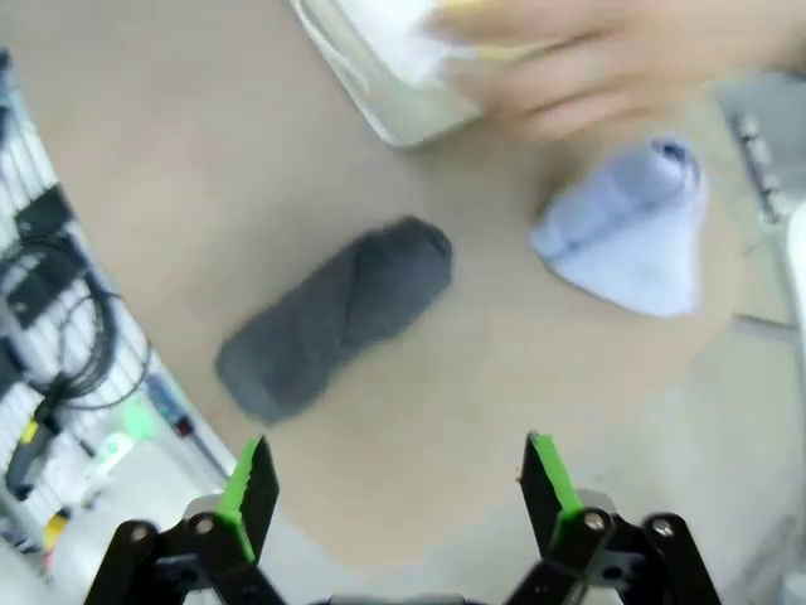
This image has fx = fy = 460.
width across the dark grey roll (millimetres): 69
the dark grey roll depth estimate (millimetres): 329
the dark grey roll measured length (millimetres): 205
